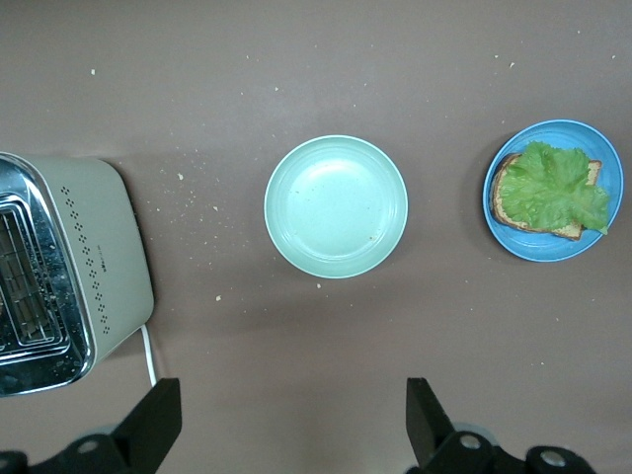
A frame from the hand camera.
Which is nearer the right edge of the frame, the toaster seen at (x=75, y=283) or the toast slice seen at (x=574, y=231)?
the toast slice
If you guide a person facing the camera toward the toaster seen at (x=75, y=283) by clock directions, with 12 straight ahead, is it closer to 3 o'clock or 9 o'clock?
3 o'clock
